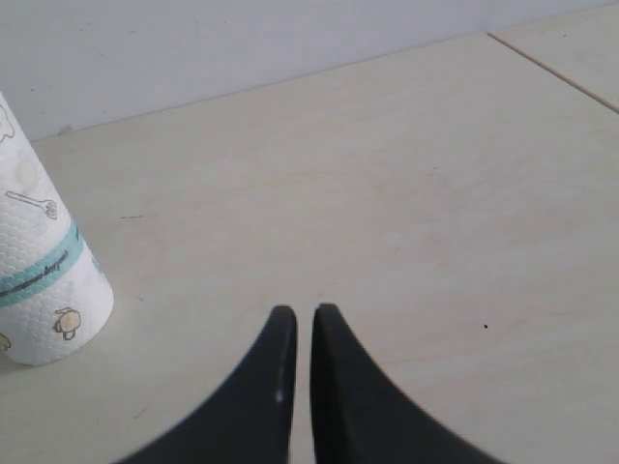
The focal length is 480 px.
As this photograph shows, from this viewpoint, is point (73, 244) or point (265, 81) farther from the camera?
point (265, 81)

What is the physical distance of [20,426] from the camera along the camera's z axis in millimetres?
306

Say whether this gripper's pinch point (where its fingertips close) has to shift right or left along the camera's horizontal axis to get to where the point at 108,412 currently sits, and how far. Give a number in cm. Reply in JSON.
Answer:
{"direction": "left", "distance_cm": 12.5}

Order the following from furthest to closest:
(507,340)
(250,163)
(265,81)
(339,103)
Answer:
(265,81) > (339,103) > (250,163) > (507,340)

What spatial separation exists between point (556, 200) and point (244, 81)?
1.423 feet

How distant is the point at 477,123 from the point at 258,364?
46.4 cm

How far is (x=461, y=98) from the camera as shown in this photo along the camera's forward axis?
54.2cm

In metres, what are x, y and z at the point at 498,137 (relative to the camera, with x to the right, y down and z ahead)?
(0.185, -0.072, 0.466)

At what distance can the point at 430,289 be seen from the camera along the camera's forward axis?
33.4 centimetres

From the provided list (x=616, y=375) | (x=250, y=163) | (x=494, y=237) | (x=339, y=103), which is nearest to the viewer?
(x=616, y=375)

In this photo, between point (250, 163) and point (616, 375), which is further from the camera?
point (250, 163)

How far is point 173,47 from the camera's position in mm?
617

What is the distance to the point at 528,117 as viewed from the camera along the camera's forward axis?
0.486 metres

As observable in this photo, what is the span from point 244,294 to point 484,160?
0.250 meters

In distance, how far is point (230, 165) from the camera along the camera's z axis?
516 mm

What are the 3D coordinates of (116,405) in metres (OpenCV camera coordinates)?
(-0.122, 0.123, 0.306)

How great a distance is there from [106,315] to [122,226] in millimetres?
119

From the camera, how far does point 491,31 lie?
26.70 inches

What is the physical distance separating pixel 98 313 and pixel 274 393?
32.0 cm

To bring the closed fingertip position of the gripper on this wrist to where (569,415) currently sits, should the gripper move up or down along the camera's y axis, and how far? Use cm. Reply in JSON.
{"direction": "down", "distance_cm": 7.5}

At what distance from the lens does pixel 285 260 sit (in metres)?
0.384

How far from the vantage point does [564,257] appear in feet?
1.101

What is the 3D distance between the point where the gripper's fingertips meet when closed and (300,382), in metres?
0.191

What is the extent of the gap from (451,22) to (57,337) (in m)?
0.606

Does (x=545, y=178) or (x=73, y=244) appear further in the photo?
(x=545, y=178)

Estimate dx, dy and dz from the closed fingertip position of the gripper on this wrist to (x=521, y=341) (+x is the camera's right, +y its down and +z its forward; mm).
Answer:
(130, 47, 170)

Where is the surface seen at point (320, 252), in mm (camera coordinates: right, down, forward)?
(10, 33, 383)
